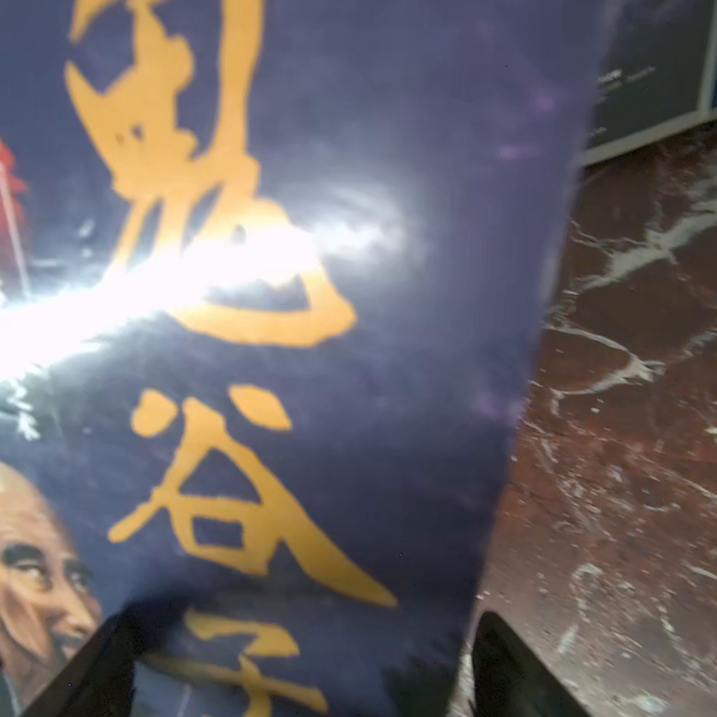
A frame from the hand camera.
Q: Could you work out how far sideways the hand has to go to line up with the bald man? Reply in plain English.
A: The left/right displacement of the bald man relative to the tool tip is 5.9 cm to the left.
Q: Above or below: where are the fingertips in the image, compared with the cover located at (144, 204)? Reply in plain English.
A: The fingertips appear below the cover located at (144, 204) in the image.
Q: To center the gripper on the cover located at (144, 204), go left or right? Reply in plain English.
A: To center on the cover located at (144, 204), the arm must translate left.
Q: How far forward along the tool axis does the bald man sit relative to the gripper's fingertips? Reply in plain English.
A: Projected onto the approach axis, the distance from the fingertips to the bald man comes to 1.0 cm.
